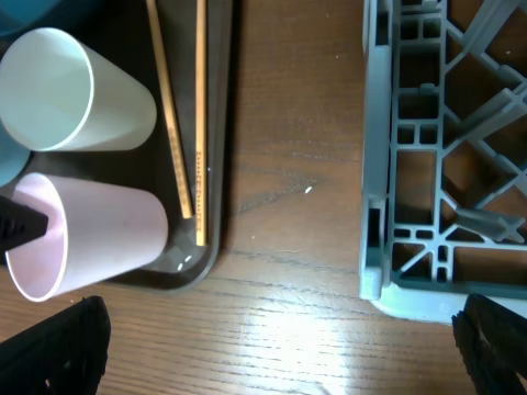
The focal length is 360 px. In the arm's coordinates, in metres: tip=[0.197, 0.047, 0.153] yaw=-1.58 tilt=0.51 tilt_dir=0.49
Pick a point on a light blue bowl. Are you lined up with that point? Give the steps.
Light blue bowl: at (7, 158)
Spot straight below the gripper: (340, 248)
Gap right in the image ≈ -0.275 m
Gap up in the image ≈ 0.067 m
Image right, in the arm's axes = (cos(yaw), sin(yaw)) = (cos(-1.58), sin(-1.58)) = (-0.009, -1.000)
Image up, in the arm's axes = (-sin(yaw), cos(yaw)) = (1.000, -0.009)
Move = gap right × image right + gap up × image up = -0.275 × (-0.009, -1.000) + 0.067 × (1.000, -0.009) = (0.069, 0.274) m
New position = tip + move = (0.197, 0.047) + (0.069, 0.274) = (0.266, 0.321) m
Distance to move = √(0.069² + 0.274²) = 0.283 m
Lined up (within 0.02 m)? 0.283 ≥ 0.02, so no
